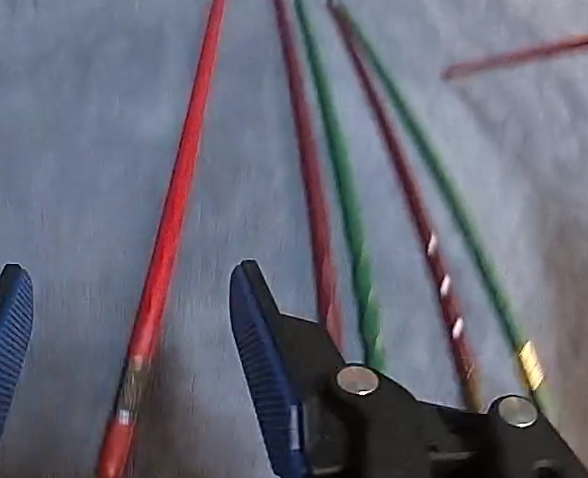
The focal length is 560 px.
1. how far is point 139,325 from point 343,144 in real life
(1) 11.9 centimeters
(2) 6.1 centimeters
(3) 22.9 centimeters
(4) 3.2 centimeters
1
2. how far is point 269,380 from point 431,113 in real life
(1) 66.5 centimeters
(2) 37.9 centimeters
(3) 21.6 centimeters
3
3. how far is point 498,319 from point 538,125 in real life
(1) 14.1 centimeters
(2) 48.6 centimeters
(3) 7.6 centimeters
(4) 26.2 centimeters
1
4. I need to know which is nearer the camera, point 538,125 or point 498,319.
(1) point 498,319
(2) point 538,125
1
